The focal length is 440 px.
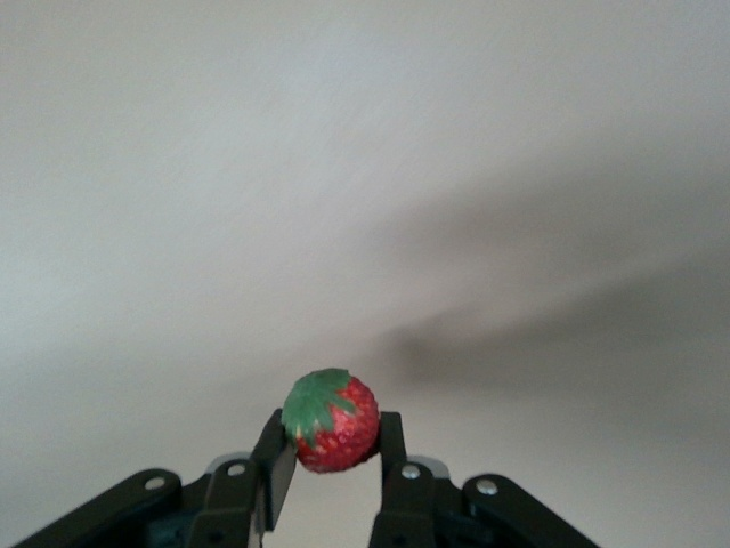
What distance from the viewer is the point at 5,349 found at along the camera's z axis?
0.261 m

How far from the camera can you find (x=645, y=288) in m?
0.193

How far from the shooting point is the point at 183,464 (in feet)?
0.845

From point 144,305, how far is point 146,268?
0.021m

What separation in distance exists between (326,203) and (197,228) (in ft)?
0.225

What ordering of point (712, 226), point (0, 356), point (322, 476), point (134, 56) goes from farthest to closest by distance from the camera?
point (0, 356), point (322, 476), point (134, 56), point (712, 226)

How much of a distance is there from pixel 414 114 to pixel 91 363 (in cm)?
22.5

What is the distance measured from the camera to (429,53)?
18.6cm

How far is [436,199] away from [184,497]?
148 millimetres

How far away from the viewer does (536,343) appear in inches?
8.11

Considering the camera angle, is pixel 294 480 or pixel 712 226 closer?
pixel 712 226

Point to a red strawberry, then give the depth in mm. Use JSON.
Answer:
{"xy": [332, 420], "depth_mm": 134}

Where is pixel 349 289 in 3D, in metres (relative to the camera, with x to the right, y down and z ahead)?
(-0.009, 0.007, 0.216)

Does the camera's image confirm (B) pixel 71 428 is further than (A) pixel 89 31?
Yes

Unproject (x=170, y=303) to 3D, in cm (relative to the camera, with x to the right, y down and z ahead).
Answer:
(-10.5, 1.5, 23.5)

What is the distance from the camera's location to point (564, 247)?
19.5 cm

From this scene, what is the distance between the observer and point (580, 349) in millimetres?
203

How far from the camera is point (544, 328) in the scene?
0.204 m
